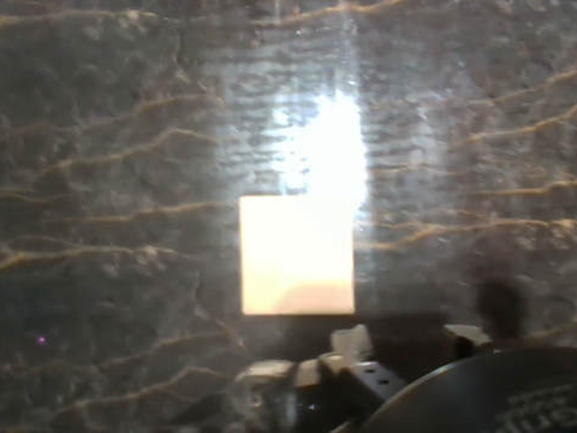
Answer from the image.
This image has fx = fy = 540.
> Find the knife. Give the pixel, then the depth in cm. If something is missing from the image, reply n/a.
n/a
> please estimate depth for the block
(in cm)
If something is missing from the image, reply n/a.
28 cm
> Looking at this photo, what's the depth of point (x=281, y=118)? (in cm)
34 cm
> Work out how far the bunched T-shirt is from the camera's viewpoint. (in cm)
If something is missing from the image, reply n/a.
n/a
